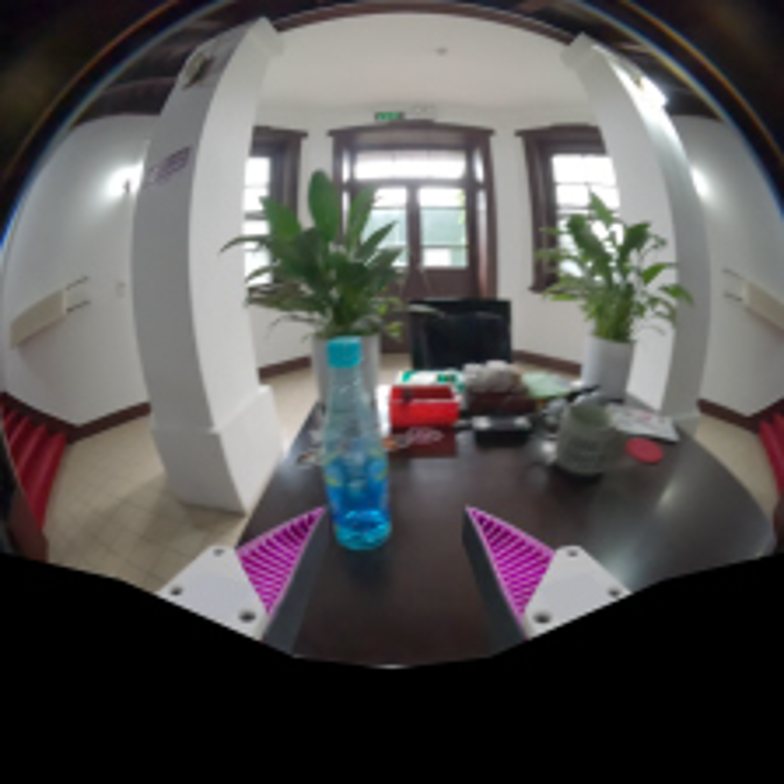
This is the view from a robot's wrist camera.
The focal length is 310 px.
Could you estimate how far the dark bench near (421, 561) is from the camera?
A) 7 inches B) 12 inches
B

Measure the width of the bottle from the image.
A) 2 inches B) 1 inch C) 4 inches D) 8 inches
A

